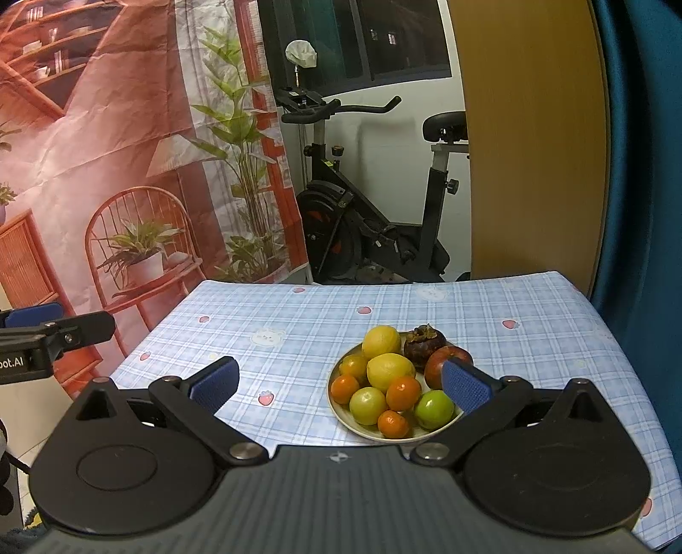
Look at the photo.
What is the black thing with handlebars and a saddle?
an exercise bike
what depth is point x=112, y=310 at
Report lengths in cm. Tell me briefly.
89.3 cm from the camera.
Camera-to-dark mangosteen near x=422, y=341 range? Report lengths in cm. Tell me briefly.
Roughly 40.7 cm.
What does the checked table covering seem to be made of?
cloth
Check: point x=302, y=356 nearer than 100 cm to camera? Return a boolean.
True
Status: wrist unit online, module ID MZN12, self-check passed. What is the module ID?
MZN12
Point x=457, y=200 is how far from the camera? Report lengths in cm. Tell me briefly.
It's about 128.6 cm away.
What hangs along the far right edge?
a teal-blue curtain
